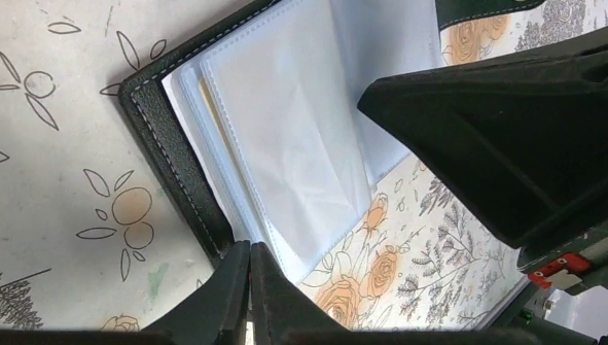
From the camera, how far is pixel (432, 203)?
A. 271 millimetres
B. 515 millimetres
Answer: A
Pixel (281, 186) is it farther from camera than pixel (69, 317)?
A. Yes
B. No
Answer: A
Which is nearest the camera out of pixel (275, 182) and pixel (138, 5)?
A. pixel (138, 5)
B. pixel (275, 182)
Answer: A
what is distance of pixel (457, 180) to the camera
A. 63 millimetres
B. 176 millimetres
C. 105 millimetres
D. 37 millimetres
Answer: B
